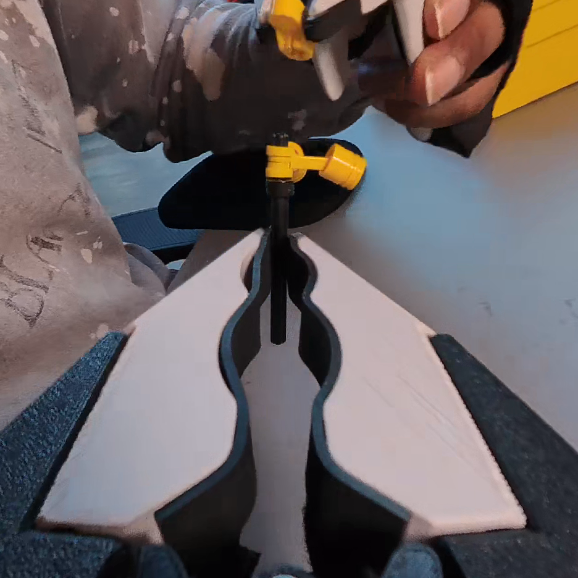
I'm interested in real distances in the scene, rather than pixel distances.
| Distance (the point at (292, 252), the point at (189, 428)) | 0.062 m |
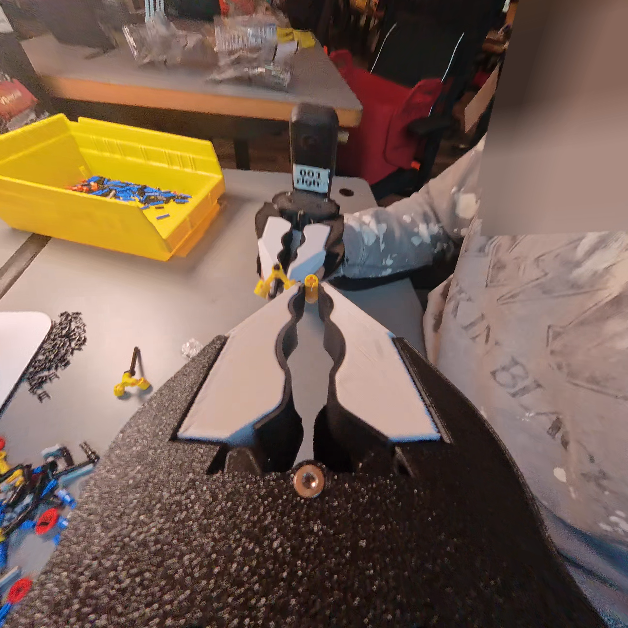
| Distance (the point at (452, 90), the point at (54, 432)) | 1.480 m |
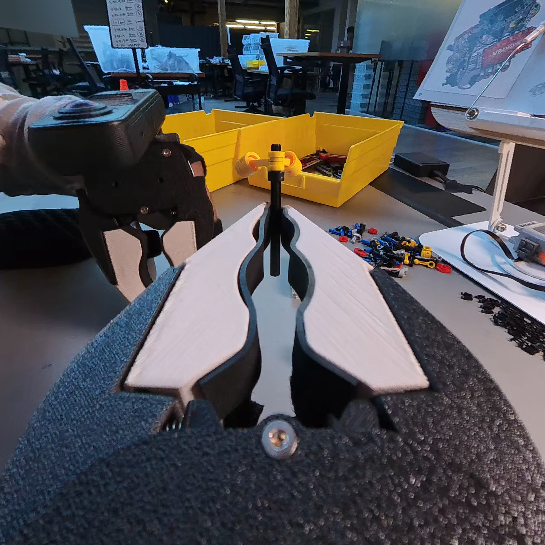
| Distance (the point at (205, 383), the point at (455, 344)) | 0.057 m |
